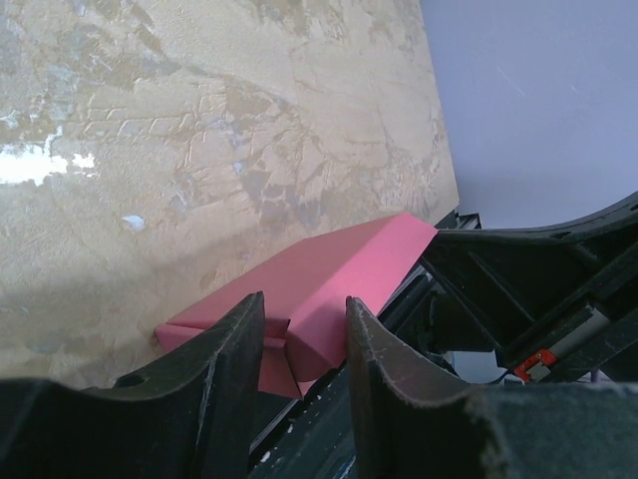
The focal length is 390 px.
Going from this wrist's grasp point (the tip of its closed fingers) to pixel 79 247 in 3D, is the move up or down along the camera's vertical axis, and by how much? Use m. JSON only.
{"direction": "up", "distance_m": 0.022}

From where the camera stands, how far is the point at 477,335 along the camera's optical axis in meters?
0.380

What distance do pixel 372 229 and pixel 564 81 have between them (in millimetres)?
479

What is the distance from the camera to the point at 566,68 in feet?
1.703

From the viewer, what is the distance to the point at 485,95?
1.902 feet

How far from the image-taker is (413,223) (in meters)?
0.222

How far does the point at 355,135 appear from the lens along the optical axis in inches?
14.22

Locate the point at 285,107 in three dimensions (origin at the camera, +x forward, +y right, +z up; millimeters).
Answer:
(281, -29, 98)

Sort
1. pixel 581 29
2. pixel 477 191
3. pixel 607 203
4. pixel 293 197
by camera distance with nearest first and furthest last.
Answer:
pixel 293 197
pixel 581 29
pixel 607 203
pixel 477 191

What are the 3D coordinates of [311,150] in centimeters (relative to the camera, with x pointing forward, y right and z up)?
(30.1, -1.1, 7.2)

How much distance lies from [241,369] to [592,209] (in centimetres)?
60.5

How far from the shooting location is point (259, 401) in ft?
0.774

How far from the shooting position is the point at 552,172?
22.11 inches

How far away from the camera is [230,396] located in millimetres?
95

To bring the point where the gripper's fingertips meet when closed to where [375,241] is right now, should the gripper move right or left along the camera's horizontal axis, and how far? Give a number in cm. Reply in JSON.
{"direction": "right", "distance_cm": 3.3}

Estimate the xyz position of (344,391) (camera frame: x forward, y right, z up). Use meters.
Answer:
(0.293, 0.014, -0.112)

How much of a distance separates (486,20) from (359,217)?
1.346 ft

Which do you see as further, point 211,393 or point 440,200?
point 440,200

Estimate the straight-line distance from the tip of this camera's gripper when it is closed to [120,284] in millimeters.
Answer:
85

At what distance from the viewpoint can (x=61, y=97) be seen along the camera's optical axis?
0.520 ft

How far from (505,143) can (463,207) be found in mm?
118

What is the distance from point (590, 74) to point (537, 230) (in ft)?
1.456

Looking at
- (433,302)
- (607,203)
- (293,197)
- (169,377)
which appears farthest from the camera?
(607,203)

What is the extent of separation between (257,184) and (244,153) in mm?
21

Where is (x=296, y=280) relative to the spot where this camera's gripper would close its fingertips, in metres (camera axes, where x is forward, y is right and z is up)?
(0.030, -0.005, 0.007)

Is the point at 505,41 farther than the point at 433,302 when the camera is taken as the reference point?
Yes

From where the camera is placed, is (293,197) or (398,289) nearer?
(293,197)
